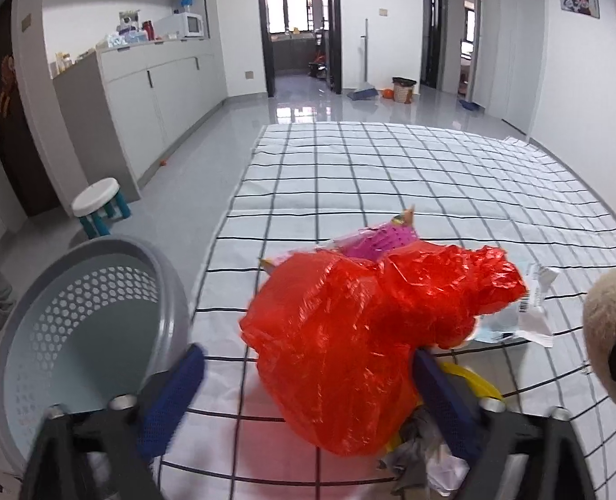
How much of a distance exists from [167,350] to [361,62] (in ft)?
10.443

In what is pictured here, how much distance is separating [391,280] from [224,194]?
1.199m

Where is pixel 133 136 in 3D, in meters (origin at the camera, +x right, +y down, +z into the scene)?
(-0.909, -0.617, 1.136)

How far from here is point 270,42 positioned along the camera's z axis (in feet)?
7.749

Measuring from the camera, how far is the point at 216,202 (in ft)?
3.816

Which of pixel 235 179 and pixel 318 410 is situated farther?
pixel 235 179

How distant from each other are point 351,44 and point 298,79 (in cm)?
156.8

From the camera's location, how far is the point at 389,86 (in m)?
2.614

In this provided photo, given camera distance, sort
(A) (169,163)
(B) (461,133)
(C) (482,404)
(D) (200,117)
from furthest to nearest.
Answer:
(D) (200,117), (A) (169,163), (B) (461,133), (C) (482,404)

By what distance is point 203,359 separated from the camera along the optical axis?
9.9 cm

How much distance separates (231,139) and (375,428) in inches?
76.20

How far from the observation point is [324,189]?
0.312m

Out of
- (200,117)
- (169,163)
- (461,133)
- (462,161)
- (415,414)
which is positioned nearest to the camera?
(415,414)

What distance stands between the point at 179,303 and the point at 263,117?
90.18 inches

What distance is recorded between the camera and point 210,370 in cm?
15.9

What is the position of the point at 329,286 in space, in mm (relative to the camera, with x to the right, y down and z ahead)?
(8, 14, 105)

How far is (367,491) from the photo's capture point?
0.101 metres

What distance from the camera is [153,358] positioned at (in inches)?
5.47

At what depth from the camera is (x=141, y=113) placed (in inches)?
45.94

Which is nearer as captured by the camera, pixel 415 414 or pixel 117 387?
pixel 415 414

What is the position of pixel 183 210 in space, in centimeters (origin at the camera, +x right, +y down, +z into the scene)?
(-55.4, -18.5, 113.1)

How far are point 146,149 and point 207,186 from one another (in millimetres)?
500

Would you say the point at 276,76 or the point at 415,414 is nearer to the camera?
the point at 415,414
